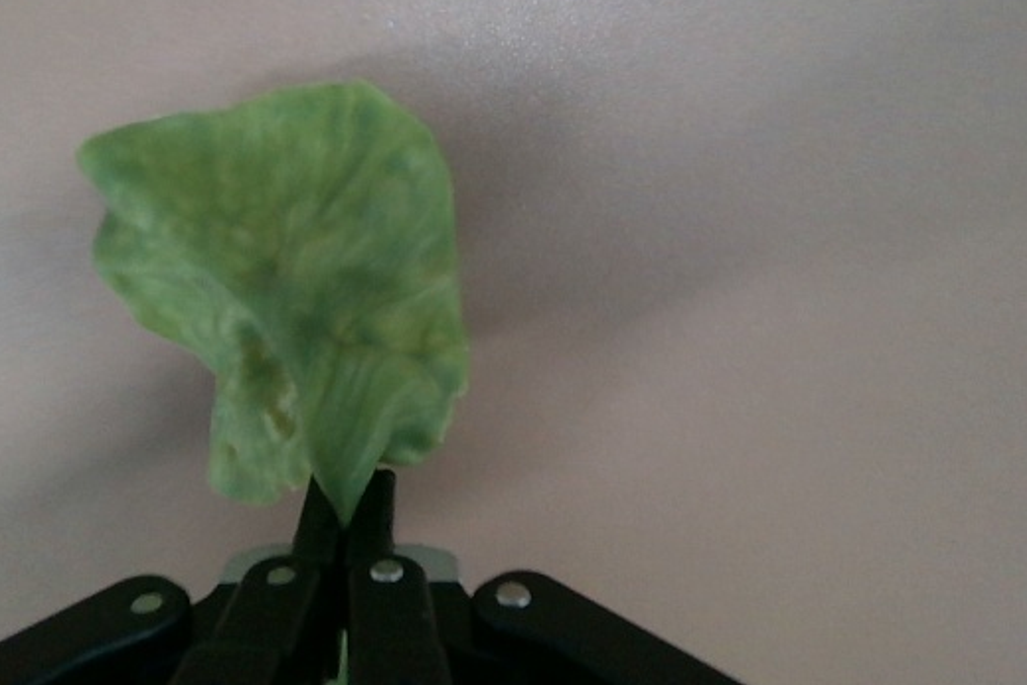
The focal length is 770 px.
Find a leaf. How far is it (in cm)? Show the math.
Pixel: (277, 235)
Edges: (245, 104), (342, 519)
Apparent span = sqrt((342 - 245)**2 + (519 - 104)**2) = 426 px
Actual span ~ 8.9 cm
Depth = focal length * actual span / apparent span = 770 * 8.9 / 426 = 16.1 cm
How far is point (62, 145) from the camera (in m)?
0.23
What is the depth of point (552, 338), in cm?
23.5
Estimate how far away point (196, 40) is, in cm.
22.0
